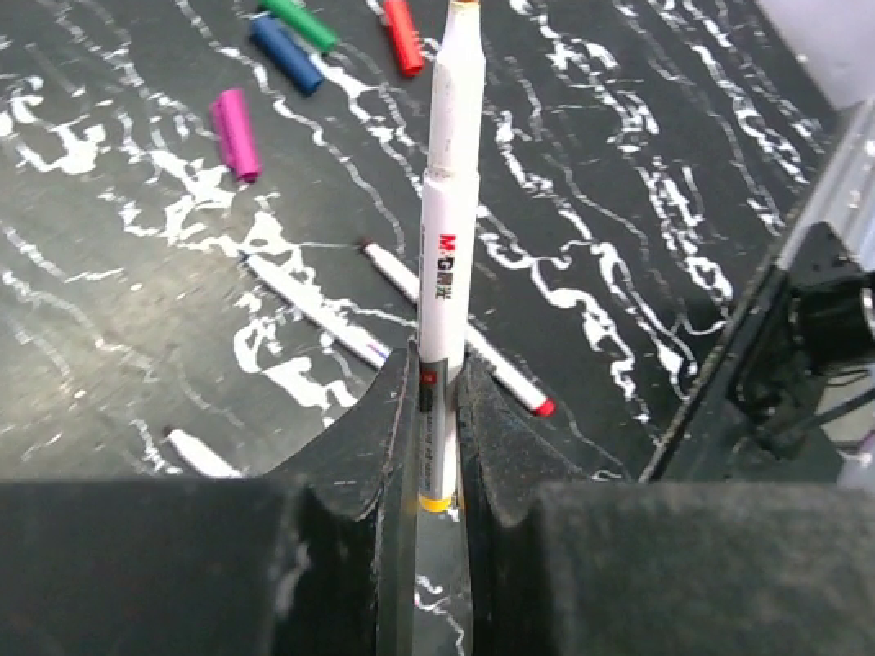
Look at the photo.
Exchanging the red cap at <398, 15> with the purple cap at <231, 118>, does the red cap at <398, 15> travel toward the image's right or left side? Left.
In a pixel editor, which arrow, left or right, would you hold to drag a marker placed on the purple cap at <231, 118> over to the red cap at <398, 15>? Right.
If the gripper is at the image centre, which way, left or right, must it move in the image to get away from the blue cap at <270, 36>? Right.
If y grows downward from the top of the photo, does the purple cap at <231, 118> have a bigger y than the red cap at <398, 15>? Yes.
